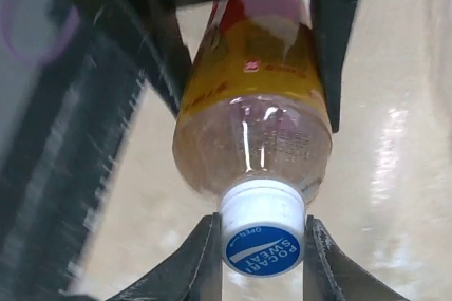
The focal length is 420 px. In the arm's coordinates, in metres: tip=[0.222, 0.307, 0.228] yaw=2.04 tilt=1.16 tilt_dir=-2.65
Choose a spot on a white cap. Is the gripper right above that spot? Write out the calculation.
White cap: pixel (260, 224)
Where the gripper would land: (264, 227)
Gap right in the image ≈ 0.000 m
Gap up in the image ≈ -0.001 m
Image right, in the arm's axes = (cos(yaw), sin(yaw)) = (cos(2.04), sin(2.04)) = (-0.452, 0.892)
Image up, in the arm's axes = (-sin(yaw), cos(yaw)) = (-0.892, -0.452)
Move = gap right × image right + gap up × image up = 0.000 × (-0.452, 0.892) + (-0.001) × (-0.892, -0.452) = (0.001, 0.000) m
Target = tip + move = (0.222, 0.307) + (0.001, 0.000) = (0.223, 0.307) m
Length of the move = √(0.001² + 0.000²) = 0.001 m
Lined up (within 0.02 m)? 0.001 < 0.02, so yes
